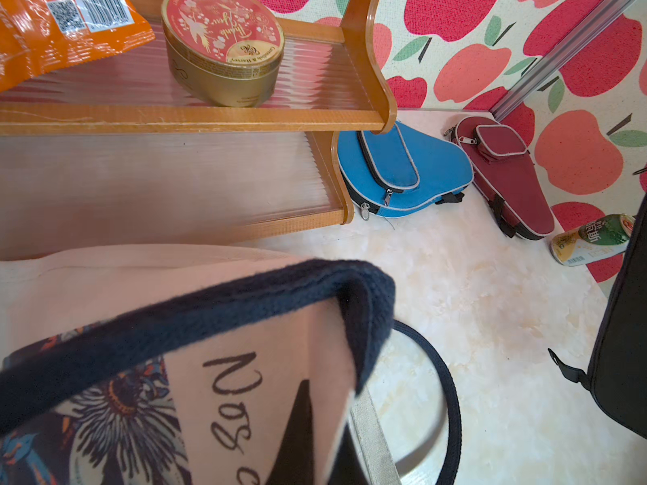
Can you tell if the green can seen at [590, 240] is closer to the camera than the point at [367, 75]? No
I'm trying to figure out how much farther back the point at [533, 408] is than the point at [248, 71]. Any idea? 8.0 inches
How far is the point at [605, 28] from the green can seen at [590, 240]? 16.5 inches
